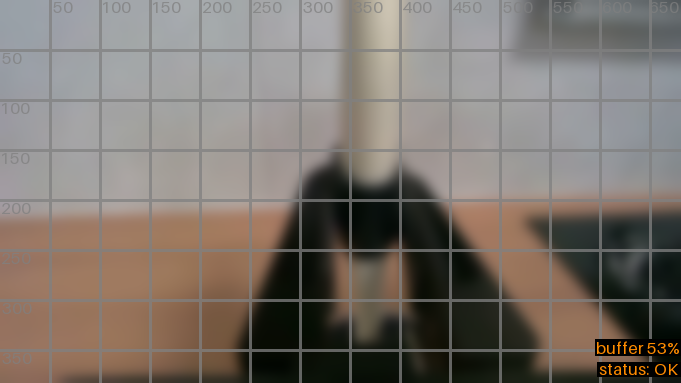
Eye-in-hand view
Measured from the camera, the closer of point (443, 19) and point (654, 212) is point (443, 19).
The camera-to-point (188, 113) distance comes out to 23 inches.
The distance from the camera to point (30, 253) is 21 inches.
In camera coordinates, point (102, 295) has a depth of 19 inches.
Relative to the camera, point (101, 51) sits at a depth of 20 inches.
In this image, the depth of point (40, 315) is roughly 17 inches.
